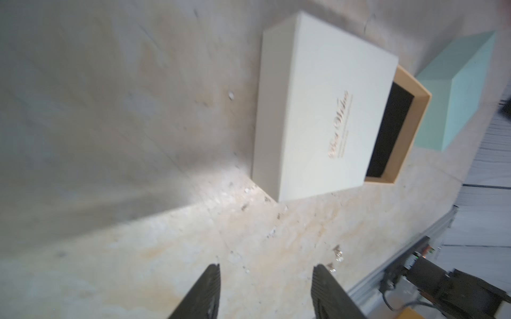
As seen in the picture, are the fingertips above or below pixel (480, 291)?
above

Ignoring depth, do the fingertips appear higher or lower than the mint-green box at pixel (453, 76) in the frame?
lower

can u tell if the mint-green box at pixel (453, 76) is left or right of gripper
right

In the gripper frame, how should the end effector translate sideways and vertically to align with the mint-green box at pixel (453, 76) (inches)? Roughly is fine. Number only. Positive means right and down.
7, -3

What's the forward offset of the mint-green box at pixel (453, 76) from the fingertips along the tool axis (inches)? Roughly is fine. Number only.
5

